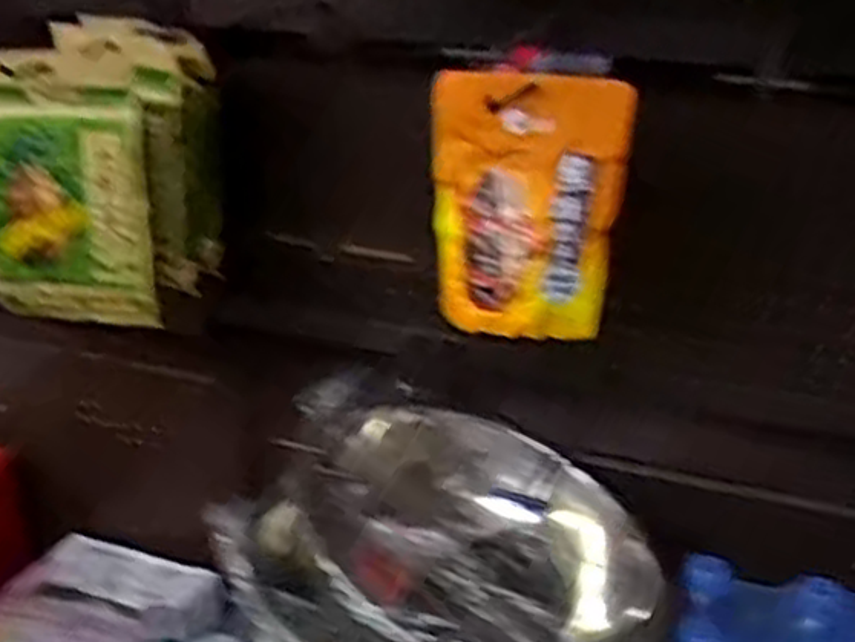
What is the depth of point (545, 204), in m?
0.784
